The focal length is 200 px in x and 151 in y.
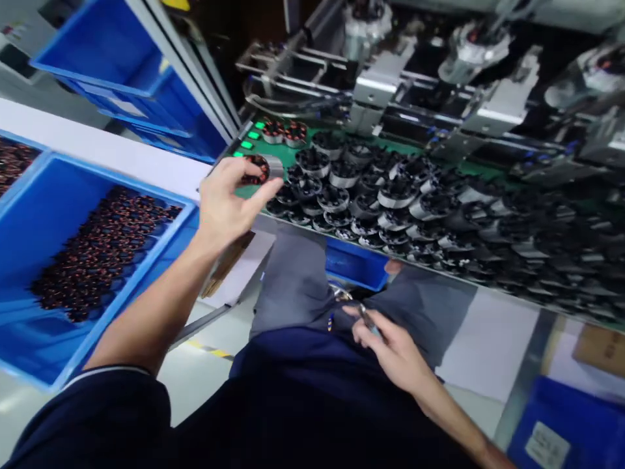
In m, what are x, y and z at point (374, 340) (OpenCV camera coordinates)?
(0.089, 0.204, 0.299)

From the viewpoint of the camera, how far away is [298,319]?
433 mm

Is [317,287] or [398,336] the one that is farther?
[317,287]

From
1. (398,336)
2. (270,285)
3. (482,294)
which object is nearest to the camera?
(398,336)

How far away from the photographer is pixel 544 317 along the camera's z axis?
545 millimetres

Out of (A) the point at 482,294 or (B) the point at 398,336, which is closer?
(B) the point at 398,336

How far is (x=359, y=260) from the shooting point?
46.38 inches

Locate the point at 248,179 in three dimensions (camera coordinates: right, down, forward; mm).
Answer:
(-86, -98, 271)

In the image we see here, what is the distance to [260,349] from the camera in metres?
0.376

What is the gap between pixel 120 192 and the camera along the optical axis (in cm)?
50.7

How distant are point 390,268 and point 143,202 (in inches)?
39.31

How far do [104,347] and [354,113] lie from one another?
60.4cm

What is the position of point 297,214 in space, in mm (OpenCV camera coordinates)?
(-30, -52, 393)

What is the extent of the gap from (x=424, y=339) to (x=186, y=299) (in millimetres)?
471

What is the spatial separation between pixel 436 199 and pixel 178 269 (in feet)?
1.215

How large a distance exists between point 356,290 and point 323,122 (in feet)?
3.351

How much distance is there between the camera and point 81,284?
0.470 metres

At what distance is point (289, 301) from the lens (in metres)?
0.426

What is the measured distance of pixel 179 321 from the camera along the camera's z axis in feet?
0.924

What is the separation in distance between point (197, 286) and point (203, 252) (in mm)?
69

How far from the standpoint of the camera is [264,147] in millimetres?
460

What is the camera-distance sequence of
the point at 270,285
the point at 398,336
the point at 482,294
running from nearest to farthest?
the point at 398,336, the point at 270,285, the point at 482,294
